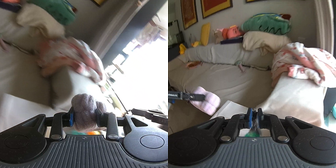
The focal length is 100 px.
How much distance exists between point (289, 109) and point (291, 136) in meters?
0.33

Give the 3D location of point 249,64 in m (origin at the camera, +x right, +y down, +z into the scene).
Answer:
(-0.032, -0.220, 1.081)

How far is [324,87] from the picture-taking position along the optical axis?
389 mm

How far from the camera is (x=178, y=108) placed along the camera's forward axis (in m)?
1.32

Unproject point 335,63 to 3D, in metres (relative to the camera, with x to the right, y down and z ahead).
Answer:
(0.512, -0.131, 0.424)

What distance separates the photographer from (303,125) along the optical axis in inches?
2.87

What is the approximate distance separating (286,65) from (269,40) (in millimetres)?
356

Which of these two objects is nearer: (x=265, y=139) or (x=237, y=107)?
(x=265, y=139)

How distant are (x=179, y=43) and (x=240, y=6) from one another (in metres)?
1.90

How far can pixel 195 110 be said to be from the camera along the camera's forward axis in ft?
4.12

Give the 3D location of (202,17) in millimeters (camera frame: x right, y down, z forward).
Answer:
(-882, -1192, 1266)

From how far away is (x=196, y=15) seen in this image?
4.226 ft

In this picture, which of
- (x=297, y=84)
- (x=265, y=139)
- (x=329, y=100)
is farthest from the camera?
(x=329, y=100)

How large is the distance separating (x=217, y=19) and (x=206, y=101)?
1.49 m

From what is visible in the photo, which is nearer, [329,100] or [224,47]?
[329,100]

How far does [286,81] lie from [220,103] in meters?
0.51

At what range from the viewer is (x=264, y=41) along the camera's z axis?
811mm

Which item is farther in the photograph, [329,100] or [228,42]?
[228,42]

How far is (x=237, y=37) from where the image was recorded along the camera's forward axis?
1.01 metres

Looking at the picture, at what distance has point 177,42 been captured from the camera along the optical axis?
1.80 meters

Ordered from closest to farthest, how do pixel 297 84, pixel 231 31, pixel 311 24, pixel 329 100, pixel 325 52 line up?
1. pixel 297 84
2. pixel 325 52
3. pixel 311 24
4. pixel 329 100
5. pixel 231 31

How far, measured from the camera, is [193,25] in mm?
1476

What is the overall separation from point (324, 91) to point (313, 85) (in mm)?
75
